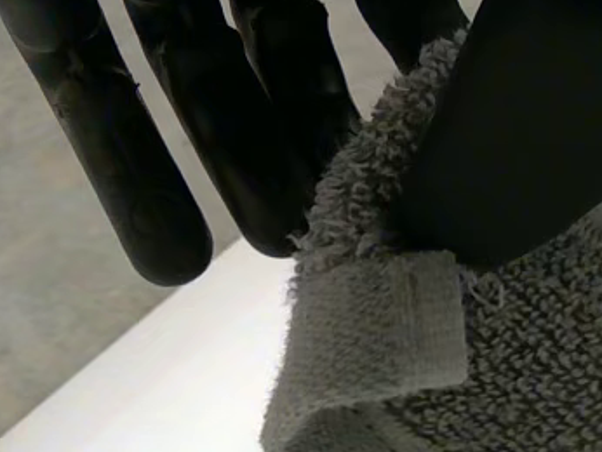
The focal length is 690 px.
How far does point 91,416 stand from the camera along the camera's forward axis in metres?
0.512

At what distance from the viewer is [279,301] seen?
1.542ft

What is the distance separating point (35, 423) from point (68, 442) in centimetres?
11.3

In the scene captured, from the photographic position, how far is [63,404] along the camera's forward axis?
586 mm

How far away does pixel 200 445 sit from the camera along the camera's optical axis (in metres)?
0.363

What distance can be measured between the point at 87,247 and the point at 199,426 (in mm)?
294

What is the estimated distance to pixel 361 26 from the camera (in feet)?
2.207

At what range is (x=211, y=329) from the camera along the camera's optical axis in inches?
19.77

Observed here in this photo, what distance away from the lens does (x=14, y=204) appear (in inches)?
23.84

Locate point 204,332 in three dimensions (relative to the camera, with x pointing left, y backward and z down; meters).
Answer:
(0.070, -0.509, 0.080)

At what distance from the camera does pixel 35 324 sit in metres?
0.625

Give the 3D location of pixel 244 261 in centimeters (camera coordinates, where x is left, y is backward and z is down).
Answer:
(4.8, -60.3, 3.2)

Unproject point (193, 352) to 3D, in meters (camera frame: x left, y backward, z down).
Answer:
(0.074, -0.484, 0.089)

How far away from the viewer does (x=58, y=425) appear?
1.793ft
